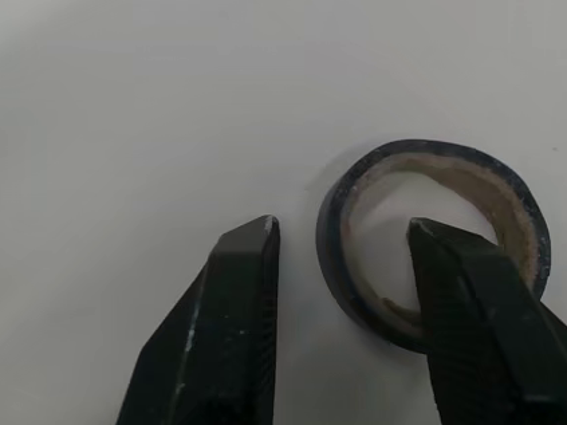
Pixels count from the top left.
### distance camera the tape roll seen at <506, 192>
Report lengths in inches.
3.8 inches.

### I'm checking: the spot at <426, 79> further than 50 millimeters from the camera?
Yes.

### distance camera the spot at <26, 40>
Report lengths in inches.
4.3 inches.

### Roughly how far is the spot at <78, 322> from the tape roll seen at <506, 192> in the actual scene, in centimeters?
8.3 centimeters.

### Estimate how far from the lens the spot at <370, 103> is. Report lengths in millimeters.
112 millimeters.

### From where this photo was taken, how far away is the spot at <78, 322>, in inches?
3.8 inches.

